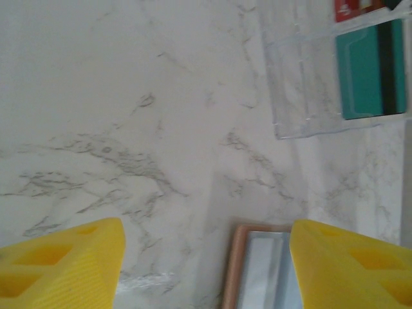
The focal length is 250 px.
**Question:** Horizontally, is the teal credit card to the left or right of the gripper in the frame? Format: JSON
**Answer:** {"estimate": "right"}

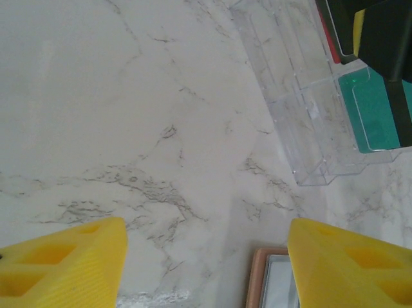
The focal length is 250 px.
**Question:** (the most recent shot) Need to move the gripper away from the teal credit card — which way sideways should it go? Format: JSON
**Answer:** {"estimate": "left"}

